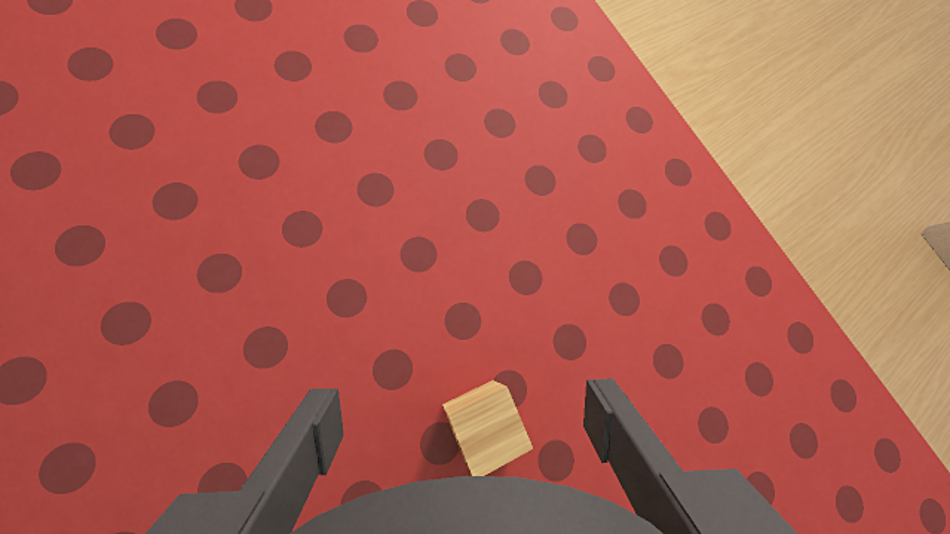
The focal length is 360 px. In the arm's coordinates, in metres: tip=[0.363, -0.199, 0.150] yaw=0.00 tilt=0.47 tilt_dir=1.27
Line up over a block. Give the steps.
Block: at (487, 427)
Spot straight below the gripper: (445, 384)
Error right in the picture: about 0.015 m
Error up in the picture: about -0.015 m
Picture right, in the arm's axes = (cos(yaw), sin(yaw)) = (cos(0.00), sin(0.00)) = (1.000, 0.000)
Picture up, in the arm's axes = (-sin(yaw), cos(yaw)) = (0.000, 1.000)
Move = error right * picture right + error up * picture up = 0.015 * (1.000, 0.000) + (-0.015) * (0.000, 1.000) = (0.015, -0.015) m
Target = tip + move = (0.363, -0.199) + (0.015, -0.015) = (0.378, -0.214) m
Distance to move = sqrt(0.015^2 + (-0.015)^2) = 0.021 m
Lined up before moving (within 0.02 m)? 0.021 >= 0.02, so no
